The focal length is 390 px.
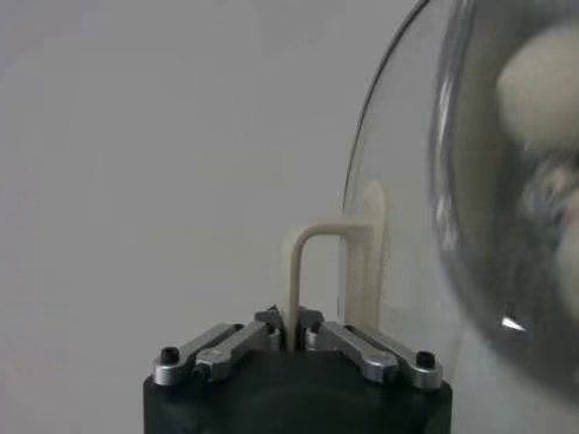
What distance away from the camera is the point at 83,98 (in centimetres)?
48.0

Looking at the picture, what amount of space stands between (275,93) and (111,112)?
0.700ft

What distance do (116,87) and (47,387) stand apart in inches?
19.31

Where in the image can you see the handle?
[361, 260]

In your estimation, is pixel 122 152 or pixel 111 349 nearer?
pixel 122 152

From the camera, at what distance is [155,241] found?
1.802 feet

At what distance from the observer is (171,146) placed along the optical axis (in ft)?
1.675

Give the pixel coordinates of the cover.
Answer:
[412,177]

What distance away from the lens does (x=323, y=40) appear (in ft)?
1.603

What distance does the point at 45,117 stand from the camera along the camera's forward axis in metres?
0.482

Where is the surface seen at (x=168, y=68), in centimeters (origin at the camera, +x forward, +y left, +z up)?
(48.1, 15.3, 18.6)

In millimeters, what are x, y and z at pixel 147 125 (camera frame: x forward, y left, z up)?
(499, 186, 120)

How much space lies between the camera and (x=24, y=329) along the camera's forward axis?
22.47 inches

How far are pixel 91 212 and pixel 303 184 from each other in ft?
0.980

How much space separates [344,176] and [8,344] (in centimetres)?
57.3

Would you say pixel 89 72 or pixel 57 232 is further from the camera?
pixel 57 232

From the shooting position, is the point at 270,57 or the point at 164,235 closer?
the point at 270,57

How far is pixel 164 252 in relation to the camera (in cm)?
55.7

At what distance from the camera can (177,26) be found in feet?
1.532
